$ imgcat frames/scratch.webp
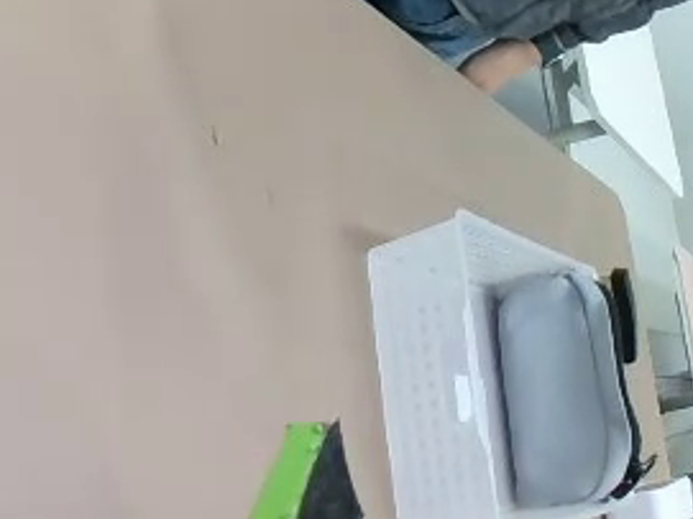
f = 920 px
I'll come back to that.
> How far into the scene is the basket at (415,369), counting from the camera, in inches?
about 22.9 inches
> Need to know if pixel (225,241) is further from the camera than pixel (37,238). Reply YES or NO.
YES
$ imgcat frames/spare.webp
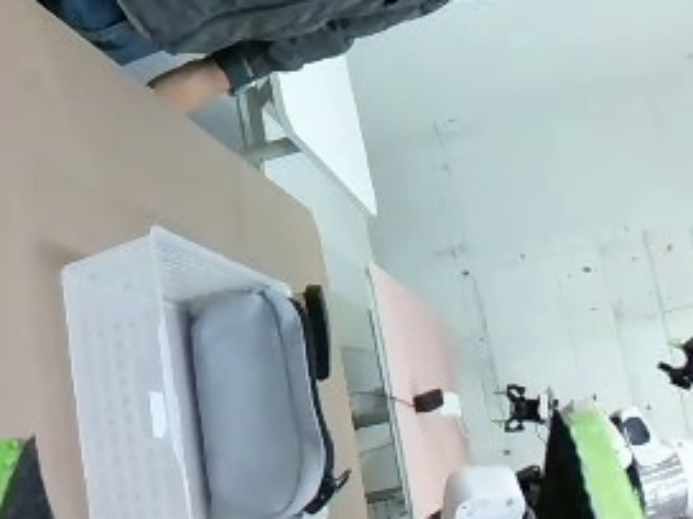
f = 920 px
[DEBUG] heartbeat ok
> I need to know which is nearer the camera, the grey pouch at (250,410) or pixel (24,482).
pixel (24,482)
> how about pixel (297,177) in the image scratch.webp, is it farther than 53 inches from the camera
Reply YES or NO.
NO
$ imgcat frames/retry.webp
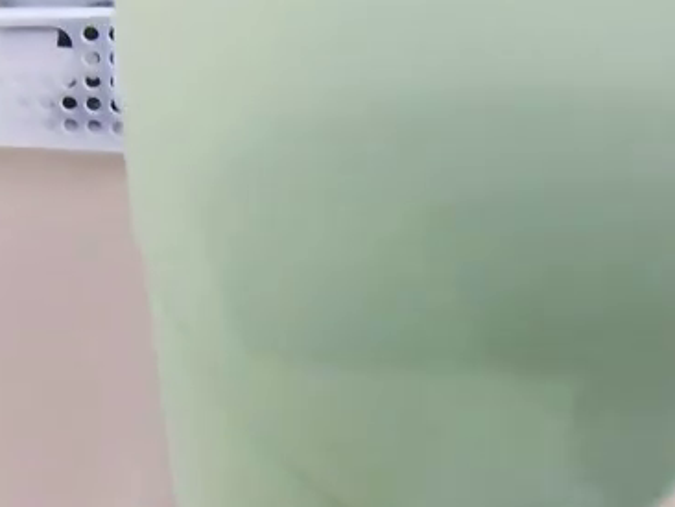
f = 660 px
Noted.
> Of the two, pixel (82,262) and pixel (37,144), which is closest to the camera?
pixel (82,262)
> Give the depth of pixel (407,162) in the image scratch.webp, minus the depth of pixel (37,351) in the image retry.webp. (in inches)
19.4 inches
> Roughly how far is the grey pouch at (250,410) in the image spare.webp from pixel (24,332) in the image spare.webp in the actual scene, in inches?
about 9.1 inches
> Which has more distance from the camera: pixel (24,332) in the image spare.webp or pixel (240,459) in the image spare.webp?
pixel (240,459) in the image spare.webp
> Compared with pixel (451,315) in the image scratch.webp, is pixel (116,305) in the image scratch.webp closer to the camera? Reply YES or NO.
YES
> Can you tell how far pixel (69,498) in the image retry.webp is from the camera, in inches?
about 6.4 inches
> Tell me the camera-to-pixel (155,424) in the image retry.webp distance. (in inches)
about 7.4 inches
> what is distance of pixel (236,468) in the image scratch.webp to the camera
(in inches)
about 18.2 inches
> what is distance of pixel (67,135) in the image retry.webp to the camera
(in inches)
about 12.1 inches
